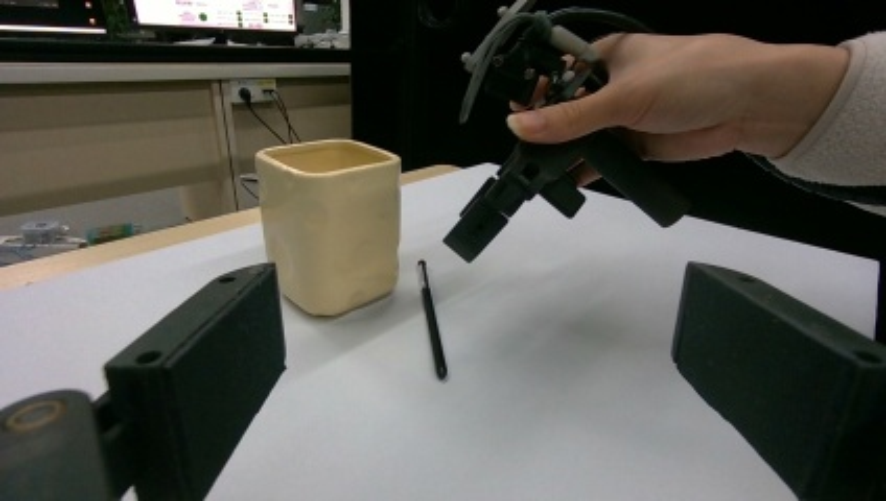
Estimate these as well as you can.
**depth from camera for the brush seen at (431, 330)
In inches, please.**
Close to 12.6 in.

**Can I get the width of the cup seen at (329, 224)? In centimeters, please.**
Approximately 9.8 cm.

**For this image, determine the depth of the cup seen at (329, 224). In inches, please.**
Roughly 11.5 in from the viewpoint.

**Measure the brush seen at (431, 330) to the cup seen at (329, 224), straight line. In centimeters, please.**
Close to 10.2 cm.

